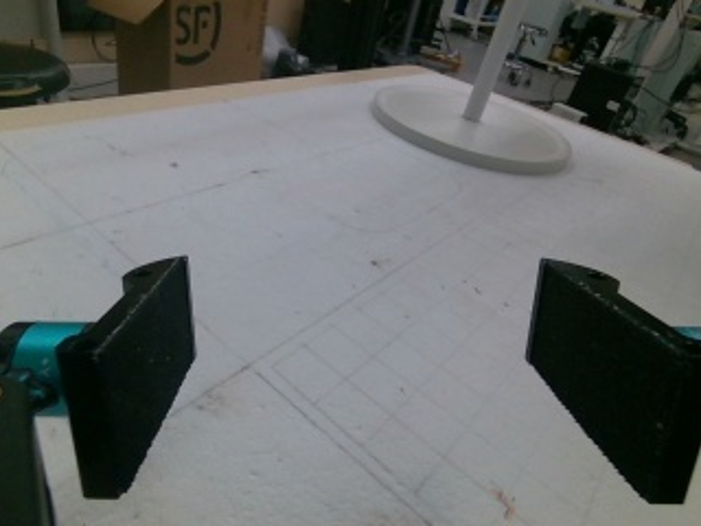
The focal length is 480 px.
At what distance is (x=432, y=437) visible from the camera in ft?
0.59

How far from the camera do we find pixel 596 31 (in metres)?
3.55

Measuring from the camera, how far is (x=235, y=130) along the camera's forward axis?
15.33 inches

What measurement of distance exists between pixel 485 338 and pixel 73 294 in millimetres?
191

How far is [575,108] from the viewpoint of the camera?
9.804ft

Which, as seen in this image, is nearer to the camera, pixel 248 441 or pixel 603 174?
pixel 248 441

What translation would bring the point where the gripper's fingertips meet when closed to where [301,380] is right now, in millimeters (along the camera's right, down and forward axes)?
(-22, 40, 75)

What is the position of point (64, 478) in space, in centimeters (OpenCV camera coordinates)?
(-8.2, 6.2, 13.0)

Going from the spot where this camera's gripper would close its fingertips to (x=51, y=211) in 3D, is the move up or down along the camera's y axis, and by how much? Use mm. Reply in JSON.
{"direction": "up", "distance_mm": 34}

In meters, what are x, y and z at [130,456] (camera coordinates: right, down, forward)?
(-0.034, 0.030, 0.071)

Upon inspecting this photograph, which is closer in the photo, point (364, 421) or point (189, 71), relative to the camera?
point (364, 421)

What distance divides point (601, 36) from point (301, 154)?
3.98 meters

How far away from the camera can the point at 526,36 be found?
12.051 feet

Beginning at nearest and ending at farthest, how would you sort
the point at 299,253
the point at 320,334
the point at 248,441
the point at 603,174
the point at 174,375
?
the point at 174,375
the point at 248,441
the point at 320,334
the point at 299,253
the point at 603,174

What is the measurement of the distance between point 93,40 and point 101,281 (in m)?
2.53

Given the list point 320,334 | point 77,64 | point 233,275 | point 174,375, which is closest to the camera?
point 174,375

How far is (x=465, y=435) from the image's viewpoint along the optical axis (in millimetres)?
186

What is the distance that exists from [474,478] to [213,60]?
1847 millimetres

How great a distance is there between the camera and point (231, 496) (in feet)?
0.47

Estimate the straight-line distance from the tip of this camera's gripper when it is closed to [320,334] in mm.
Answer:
104

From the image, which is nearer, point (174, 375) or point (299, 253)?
point (174, 375)

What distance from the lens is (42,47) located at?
1.67m

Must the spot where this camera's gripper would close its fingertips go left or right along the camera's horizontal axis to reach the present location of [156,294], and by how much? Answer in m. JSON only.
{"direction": "left", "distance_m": 0.037}

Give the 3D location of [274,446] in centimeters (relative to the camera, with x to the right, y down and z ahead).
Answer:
(-2.6, 6.3, 16.0)

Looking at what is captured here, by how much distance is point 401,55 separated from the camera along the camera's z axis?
10.721 ft

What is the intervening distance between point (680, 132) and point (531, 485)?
3959 millimetres

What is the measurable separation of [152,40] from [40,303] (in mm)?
1681
